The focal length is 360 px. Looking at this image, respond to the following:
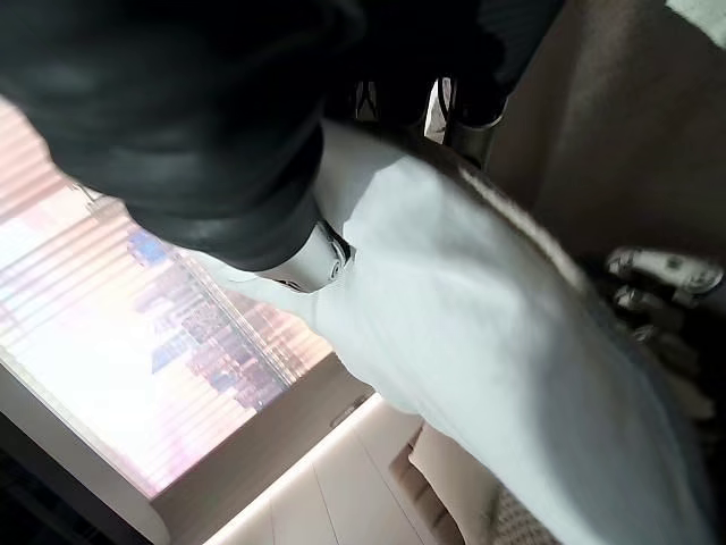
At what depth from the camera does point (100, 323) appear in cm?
127.9

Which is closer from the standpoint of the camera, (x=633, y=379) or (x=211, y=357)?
(x=633, y=379)

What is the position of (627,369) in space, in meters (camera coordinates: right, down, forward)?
(0.063, 0.018, 0.081)

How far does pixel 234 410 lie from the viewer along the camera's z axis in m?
1.50

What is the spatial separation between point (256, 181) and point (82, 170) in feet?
0.10

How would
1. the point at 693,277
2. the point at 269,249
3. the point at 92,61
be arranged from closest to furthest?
1. the point at 92,61
2. the point at 269,249
3. the point at 693,277

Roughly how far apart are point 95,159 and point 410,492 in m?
1.26

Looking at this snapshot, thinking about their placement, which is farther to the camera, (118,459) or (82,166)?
(118,459)

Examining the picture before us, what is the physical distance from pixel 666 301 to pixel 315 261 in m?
0.17

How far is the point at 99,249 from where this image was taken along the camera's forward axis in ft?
4.13

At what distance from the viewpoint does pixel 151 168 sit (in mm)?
60

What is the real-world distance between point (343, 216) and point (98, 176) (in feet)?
0.16

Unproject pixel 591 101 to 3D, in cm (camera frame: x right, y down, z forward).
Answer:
(16.6, -12.6, 24.3)

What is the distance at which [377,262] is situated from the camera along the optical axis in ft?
0.28

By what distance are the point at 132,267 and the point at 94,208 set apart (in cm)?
22.8

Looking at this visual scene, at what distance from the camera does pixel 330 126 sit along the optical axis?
0.08m

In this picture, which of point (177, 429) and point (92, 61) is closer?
point (92, 61)

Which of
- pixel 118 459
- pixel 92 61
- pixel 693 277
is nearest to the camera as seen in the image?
pixel 92 61

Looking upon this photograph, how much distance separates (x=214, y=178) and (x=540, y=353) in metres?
0.08

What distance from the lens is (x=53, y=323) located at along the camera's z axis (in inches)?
47.85

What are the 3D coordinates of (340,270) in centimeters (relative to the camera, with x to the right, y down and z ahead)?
(-0.1, -0.5, 9.9)

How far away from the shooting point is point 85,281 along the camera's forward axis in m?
1.25

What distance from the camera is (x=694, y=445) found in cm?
9.9
